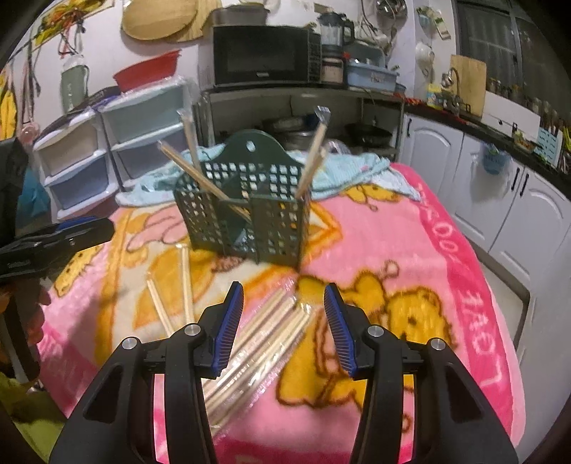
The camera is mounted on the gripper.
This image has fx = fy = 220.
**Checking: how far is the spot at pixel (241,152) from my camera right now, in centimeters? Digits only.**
28.4

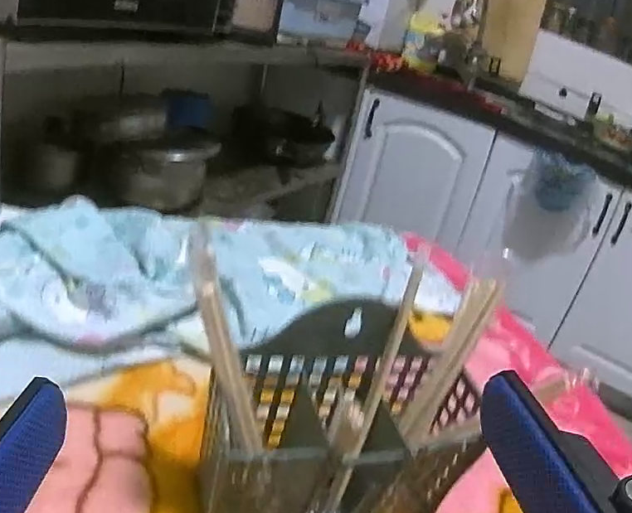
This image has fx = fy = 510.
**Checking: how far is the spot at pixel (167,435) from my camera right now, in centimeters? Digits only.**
36.8

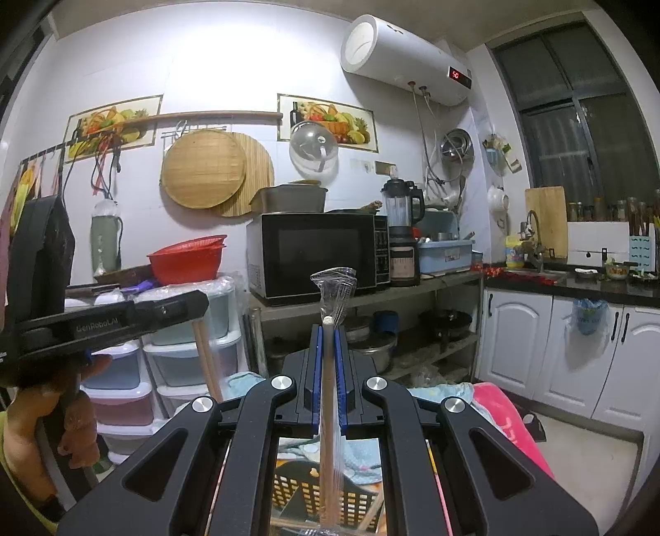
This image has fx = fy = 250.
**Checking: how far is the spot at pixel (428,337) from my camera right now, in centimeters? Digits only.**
127.2

